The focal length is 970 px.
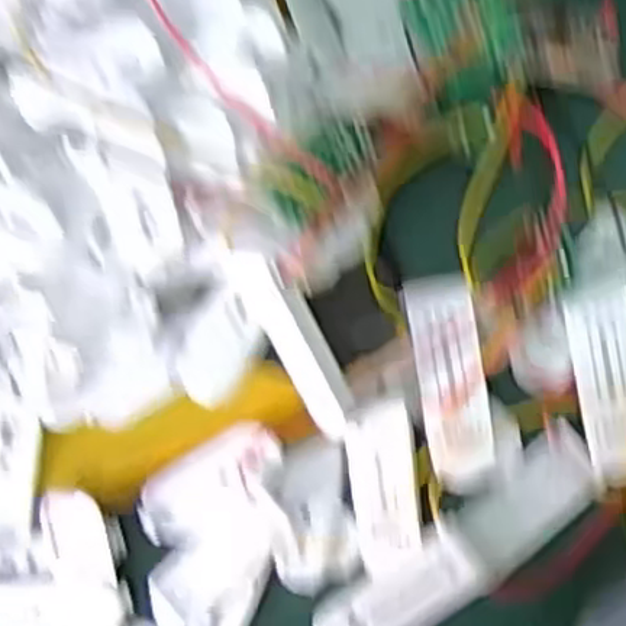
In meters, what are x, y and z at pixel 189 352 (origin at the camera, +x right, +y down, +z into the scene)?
(-0.036, 0.012, 0.301)

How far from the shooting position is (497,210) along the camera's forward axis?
0.286 meters

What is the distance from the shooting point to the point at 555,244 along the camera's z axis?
0.280 m

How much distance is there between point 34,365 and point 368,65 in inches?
5.34

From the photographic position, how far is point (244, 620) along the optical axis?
1.010 ft

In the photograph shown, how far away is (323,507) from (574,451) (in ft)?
0.262

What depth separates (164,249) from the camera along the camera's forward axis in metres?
0.289

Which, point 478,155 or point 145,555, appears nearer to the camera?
point 478,155

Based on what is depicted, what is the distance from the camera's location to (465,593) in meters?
0.288

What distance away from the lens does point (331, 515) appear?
0.992ft

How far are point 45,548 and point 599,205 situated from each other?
203mm

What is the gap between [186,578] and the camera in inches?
12.20

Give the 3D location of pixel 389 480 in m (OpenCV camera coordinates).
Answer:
(0.023, 0.051, 0.292)

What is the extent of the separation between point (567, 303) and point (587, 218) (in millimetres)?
30

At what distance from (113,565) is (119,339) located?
0.075 m

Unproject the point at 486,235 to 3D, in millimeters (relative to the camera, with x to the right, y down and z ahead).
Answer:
(51, -23, 285)

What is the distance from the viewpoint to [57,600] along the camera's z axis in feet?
1.040

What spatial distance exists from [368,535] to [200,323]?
0.082 meters

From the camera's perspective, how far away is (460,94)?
29.2 cm

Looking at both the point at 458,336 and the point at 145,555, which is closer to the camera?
the point at 458,336
